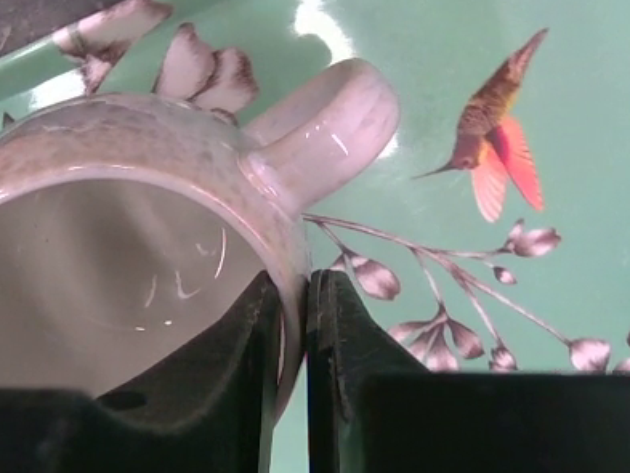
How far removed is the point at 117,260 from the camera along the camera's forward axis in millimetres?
179

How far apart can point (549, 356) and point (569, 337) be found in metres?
0.01

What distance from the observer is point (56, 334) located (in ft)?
0.53

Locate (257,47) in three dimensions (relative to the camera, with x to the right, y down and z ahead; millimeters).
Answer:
(-20, -64, 212)

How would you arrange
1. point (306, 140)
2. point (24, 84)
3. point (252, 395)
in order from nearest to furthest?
1. point (252, 395)
2. point (306, 140)
3. point (24, 84)

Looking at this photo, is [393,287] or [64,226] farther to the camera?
[393,287]

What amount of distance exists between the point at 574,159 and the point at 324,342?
0.18 metres

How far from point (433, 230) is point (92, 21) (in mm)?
141

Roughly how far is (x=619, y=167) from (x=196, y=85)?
164 mm

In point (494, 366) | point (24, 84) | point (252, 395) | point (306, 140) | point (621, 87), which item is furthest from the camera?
point (494, 366)

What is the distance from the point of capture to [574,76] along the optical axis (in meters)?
0.23

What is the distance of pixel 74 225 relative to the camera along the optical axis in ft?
0.54

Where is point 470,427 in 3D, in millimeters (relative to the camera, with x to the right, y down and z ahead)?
(8, 10, 32)

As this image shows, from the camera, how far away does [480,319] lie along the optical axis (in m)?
0.26

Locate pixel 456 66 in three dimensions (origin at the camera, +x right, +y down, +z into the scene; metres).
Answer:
(0.050, -0.060, 0.221)

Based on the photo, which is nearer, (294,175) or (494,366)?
(294,175)

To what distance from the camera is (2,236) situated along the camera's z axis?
0.14m

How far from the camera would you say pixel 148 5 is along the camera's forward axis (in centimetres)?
19.1

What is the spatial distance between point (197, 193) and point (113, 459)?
8.4 cm

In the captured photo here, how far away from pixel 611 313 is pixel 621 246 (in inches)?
1.24

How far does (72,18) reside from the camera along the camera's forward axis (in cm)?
20.6

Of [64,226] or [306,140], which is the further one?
[64,226]

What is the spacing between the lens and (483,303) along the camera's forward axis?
258 mm
